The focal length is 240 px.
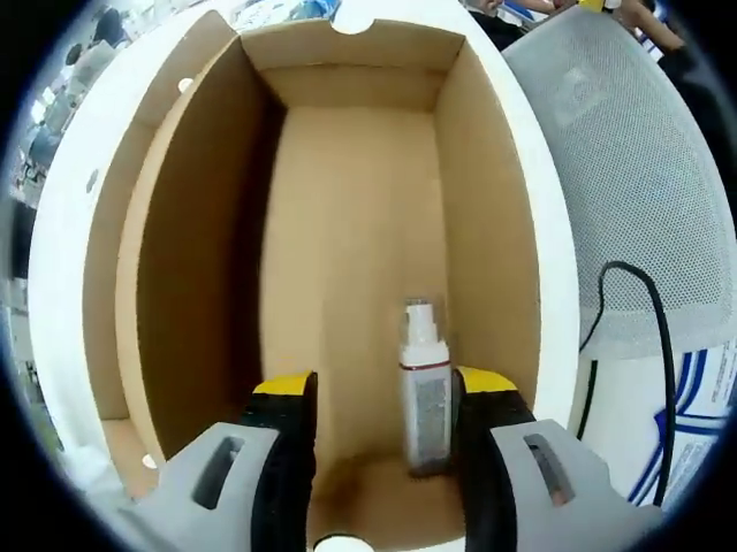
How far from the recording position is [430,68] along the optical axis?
5.07 inches

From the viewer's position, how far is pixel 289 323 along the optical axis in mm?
146

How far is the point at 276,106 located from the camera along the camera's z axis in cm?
15.9

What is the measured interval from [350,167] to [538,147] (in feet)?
0.670

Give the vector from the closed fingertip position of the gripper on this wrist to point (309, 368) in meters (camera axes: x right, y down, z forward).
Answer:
(-0.042, 0.015, 0.018)

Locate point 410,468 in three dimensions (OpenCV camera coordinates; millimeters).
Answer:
(20, 130, 116)

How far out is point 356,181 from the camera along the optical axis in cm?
16.5

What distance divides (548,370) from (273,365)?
225 mm

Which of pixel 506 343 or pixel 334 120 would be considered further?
pixel 334 120

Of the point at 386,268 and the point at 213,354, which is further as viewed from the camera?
the point at 386,268

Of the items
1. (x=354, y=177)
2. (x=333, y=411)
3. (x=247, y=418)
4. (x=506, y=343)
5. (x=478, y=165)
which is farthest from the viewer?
(x=354, y=177)

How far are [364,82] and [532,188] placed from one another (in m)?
0.174

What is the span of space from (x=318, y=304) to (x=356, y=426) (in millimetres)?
88

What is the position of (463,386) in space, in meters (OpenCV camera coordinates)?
(0.035, 0.050, 0.088)

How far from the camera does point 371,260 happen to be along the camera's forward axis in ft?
0.518

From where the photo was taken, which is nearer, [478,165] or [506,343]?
[506,343]

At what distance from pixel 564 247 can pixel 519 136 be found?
0.123 meters

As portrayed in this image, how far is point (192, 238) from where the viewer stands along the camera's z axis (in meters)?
0.095

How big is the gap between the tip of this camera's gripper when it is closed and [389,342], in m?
0.029

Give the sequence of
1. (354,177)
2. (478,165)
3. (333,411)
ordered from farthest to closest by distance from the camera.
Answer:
(354,177), (333,411), (478,165)

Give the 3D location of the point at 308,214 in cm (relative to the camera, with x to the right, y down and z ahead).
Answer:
(-4.8, -3.5, 15.7)

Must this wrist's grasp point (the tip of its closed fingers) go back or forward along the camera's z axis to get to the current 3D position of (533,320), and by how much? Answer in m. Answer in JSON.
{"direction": "back", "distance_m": 0.047}

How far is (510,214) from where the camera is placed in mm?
93

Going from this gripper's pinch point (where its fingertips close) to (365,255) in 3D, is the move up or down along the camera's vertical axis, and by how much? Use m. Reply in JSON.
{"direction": "up", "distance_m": 0.057}

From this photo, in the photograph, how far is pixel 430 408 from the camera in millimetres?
121

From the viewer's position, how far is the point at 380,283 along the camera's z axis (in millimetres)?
156
